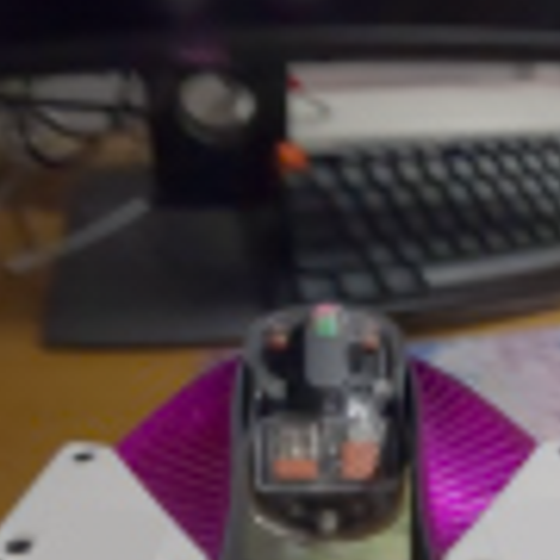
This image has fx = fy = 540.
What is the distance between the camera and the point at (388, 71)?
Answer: approx. 48.8 centimetres
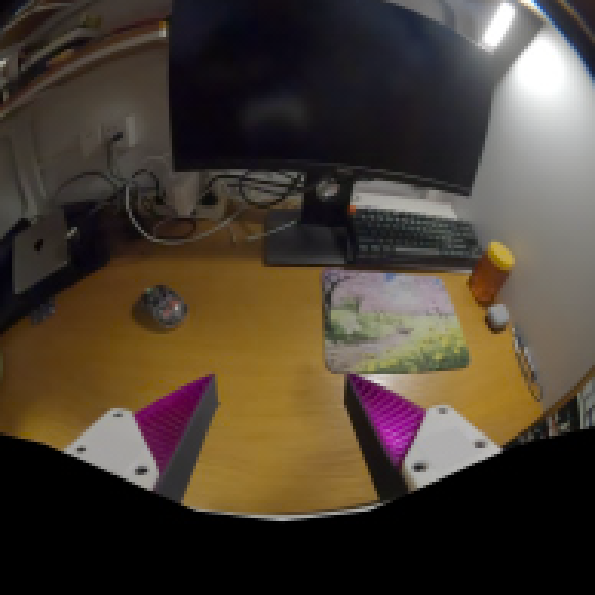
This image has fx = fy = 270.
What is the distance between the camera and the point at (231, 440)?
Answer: approx. 29.0 centimetres
